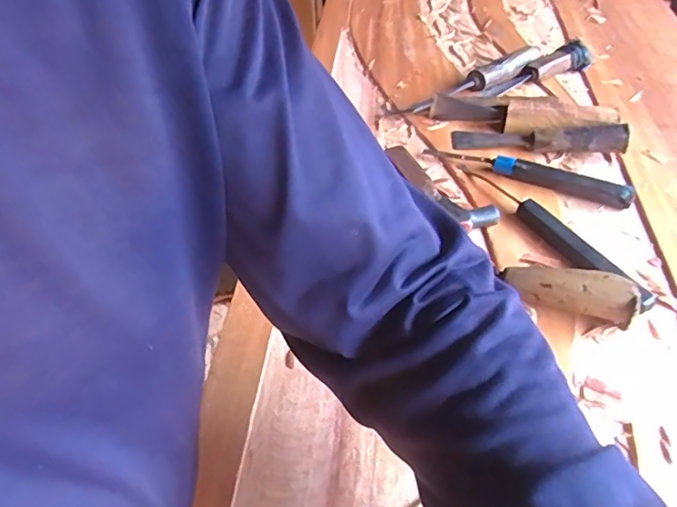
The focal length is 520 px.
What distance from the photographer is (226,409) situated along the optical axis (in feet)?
1.316

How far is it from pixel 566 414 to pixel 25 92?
0.812ft

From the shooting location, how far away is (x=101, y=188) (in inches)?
7.57

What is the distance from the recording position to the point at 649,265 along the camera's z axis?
1.635 ft

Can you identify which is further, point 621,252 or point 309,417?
point 621,252

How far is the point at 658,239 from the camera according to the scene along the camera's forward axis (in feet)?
1.692

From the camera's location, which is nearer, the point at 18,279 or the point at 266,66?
the point at 18,279

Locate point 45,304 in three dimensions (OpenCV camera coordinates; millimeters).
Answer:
(-105, 18, 185)

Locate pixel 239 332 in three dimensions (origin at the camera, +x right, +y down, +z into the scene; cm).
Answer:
(-8.7, 7.0, 45.6)

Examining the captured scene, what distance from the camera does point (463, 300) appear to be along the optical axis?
25.7 cm

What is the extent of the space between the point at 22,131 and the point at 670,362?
0.473m

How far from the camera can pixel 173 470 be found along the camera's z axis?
0.302 meters

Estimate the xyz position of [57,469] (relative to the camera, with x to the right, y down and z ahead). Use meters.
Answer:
(-0.118, 0.091, 0.218)

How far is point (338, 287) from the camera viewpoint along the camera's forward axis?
257 millimetres

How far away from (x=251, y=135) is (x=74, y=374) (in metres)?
0.119

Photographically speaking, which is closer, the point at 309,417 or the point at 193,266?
the point at 193,266

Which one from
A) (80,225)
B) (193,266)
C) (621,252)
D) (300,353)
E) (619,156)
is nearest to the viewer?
(80,225)

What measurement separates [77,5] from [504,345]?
0.728ft

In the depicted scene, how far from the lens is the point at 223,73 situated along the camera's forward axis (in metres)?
0.201

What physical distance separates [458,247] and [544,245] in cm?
27.5

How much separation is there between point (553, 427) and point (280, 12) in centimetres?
21.8

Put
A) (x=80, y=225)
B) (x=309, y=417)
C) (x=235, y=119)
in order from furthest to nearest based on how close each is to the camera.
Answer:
(x=309, y=417) > (x=235, y=119) > (x=80, y=225)

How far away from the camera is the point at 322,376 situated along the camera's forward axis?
0.323m
